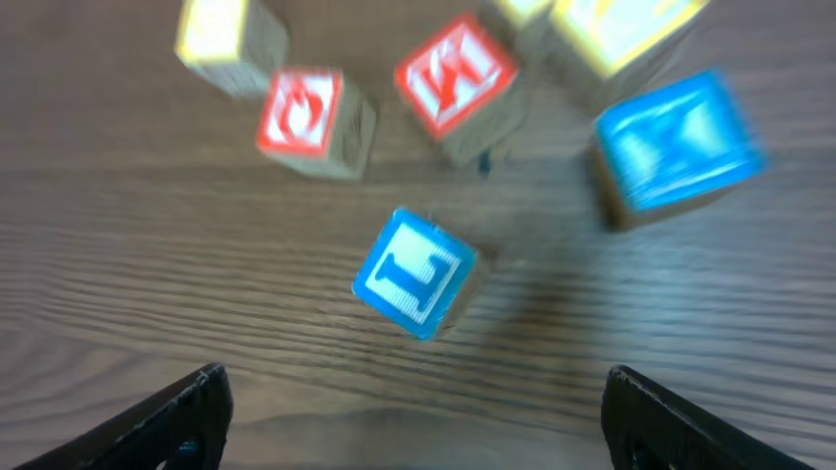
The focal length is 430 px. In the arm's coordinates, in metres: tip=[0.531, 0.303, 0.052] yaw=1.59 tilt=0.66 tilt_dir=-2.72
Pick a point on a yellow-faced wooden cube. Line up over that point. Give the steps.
Yellow-faced wooden cube: pixel (233, 39)
Where the gripper would land: (462, 359)
Offset right in the image ≈ -0.084 m
Offset up in the image ≈ 0.122 m
Image right, in the arm's axes = (cos(yaw), sin(yaw)) = (cos(1.59), sin(1.59)) = (-0.019, 1.000)
Image up, in the arm's axes = (-sin(yaw), cos(yaw)) = (-1.000, -0.019)
Move = offset right × image right + offset up × image up = -0.084 × (-0.019, 1.000) + 0.122 × (-1.000, -0.019) = (-0.120, -0.086) m
Goal = tip + move = (0.531, 0.303) + (-0.120, -0.086) = (0.411, 0.217) m
Length of the move = √((-0.120)² + (-0.086)²) = 0.148 m
Already lined up (within 0.02 m)? 0.148 ≥ 0.02, so no
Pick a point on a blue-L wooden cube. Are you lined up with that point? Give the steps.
Blue-L wooden cube: pixel (422, 273)
Where the gripper would land: (462, 359)
Offset right in the image ≈ -0.004 m
Offset up in the image ≈ 0.028 m
Image right, in the arm's axes = (cos(yaw), sin(yaw)) = (cos(1.59), sin(1.59)) = (-0.019, 1.000)
Image up, in the arm's axes = (-sin(yaw), cos(yaw)) = (-1.000, -0.019)
Move = offset right × image right + offset up × image up = -0.004 × (-0.019, 1.000) + 0.028 × (-1.000, -0.019) = (-0.028, -0.005) m
Goal = tip + move = (0.531, 0.303) + (-0.028, -0.005) = (0.503, 0.298) m
Length of the move = √((-0.028)² + (-0.005)²) = 0.028 m
Lined up (within 0.02 m)? 0.028 ≥ 0.02, so no
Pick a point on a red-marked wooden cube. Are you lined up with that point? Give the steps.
Red-marked wooden cube: pixel (320, 116)
Where the gripper would land: (462, 359)
Offset right in the image ≈ -0.042 m
Offset up in the image ≈ 0.083 m
Image right, in the arm's axes = (cos(yaw), sin(yaw)) = (cos(1.59), sin(1.59)) = (-0.019, 1.000)
Image up, in the arm's axes = (-sin(yaw), cos(yaw)) = (-1.000, -0.019)
Move = offset right × image right + offset up × image up = -0.042 × (-0.019, 1.000) + 0.083 × (-1.000, -0.019) = (-0.082, -0.044) m
Goal = tip + move = (0.531, 0.303) + (-0.082, -0.044) = (0.449, 0.259) m
Length of the move = √((-0.082)² + (-0.044)²) = 0.093 m
Lined up (within 0.02 m)? 0.093 ≥ 0.02, so no
